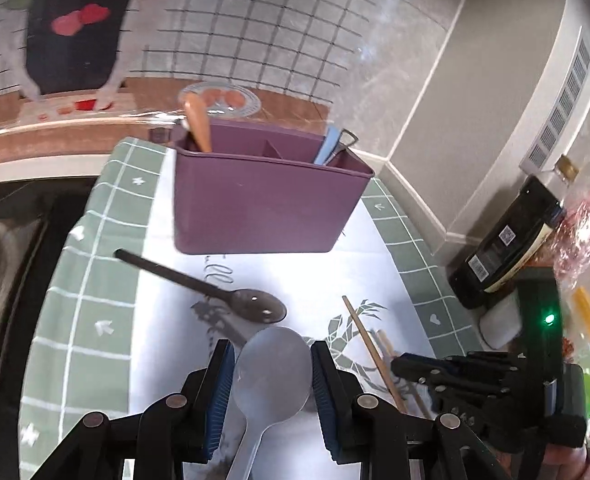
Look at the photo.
Input: whether the spot at <278, 457> is farther from the viewer than the spot at <333, 444>
Write 1 for yes and 0 for no.
Output: 1
Input: distance from camera to the spot at <83, 363> in metres? No need to be exact. Answer in a sentence.
Output: It's roughly 0.14m from the lens.
Input: Which has the larger depth value, the spot at <341, 449> or the spot at <186, 83>? Answer in a sentence.
Output: It would be the spot at <186, 83>.
